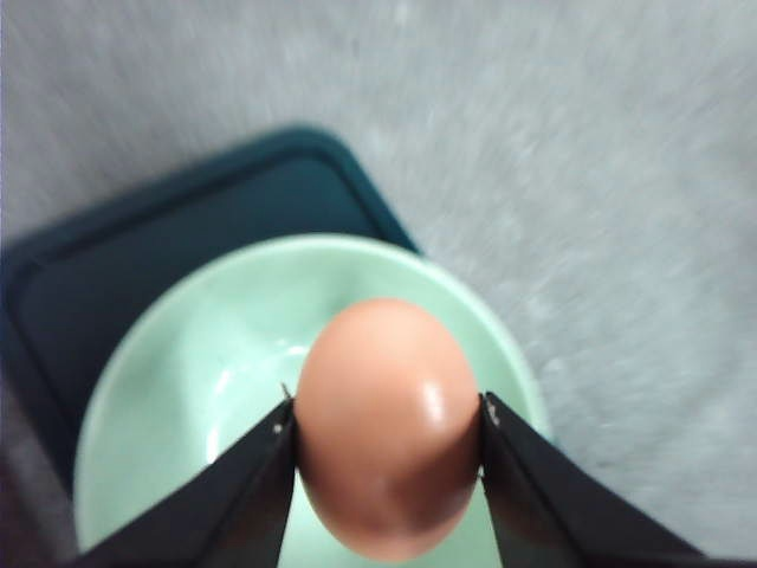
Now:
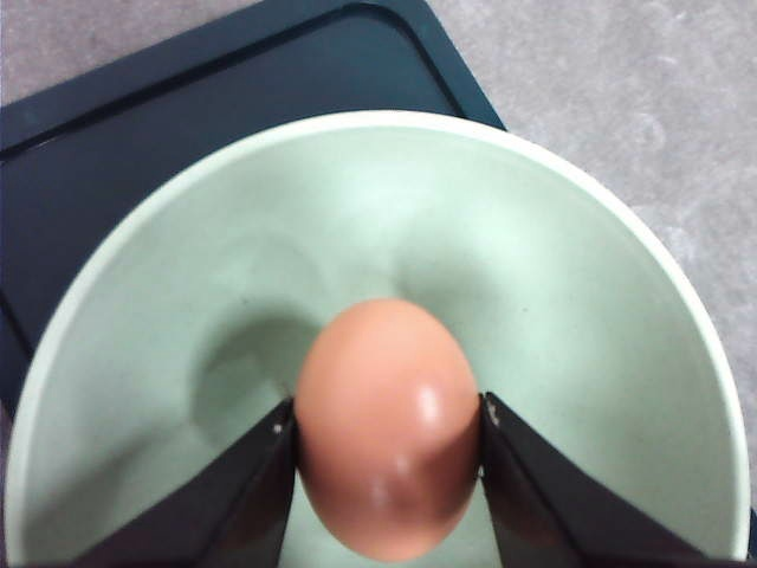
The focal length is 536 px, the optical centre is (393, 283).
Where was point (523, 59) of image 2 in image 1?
[419, 182]
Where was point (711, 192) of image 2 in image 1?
[555, 271]
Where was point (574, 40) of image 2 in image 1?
[455, 168]
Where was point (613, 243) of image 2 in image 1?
[463, 311]
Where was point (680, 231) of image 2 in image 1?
[534, 299]
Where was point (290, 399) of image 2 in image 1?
on the gripper
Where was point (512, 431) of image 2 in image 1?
on the gripper
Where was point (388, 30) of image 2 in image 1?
[322, 164]
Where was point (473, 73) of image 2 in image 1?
[384, 192]
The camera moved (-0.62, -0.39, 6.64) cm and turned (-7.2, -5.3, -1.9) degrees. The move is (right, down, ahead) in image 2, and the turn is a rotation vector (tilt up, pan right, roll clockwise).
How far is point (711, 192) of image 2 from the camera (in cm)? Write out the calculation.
Same point in image 1: (555, 271)
Lens distortion: small
Without the rotation = (555, 271) rotated by (7.2, 5.3, 1.9) degrees = (614, 208)
Parallax in x = 614 − 711 = -97 px
Pixels from centre = 614 − 393 = 221 px
Depth = (focal length × move right − pixels from centre × move ahead) / parallax = (536 × (-0.62) − 221 × 6.64) / (-97) = (-332.32 − 1467.44) / (-97) = -1799.76 / (-97) = 18.6 cm
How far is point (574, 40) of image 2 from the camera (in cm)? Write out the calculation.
Same point in image 1: (455, 168)
Lens distortion: small
Without the rotation = (455, 168) rotated by (7.2, 5.3, 1.9) degrees = (514, 96)
Parallax in x = 514 − 574 = -60 px
Pixels from centre = 514 − 393 = 121 px
Depth = (focal length × move right − pixels from centre × move ahead) / parallax = (536 × (-0.62) − 121 × 6.64) / (-60) = (-332.32 − 803.44) / (-60) = -1135.76 / (-60) = 18.9 cm
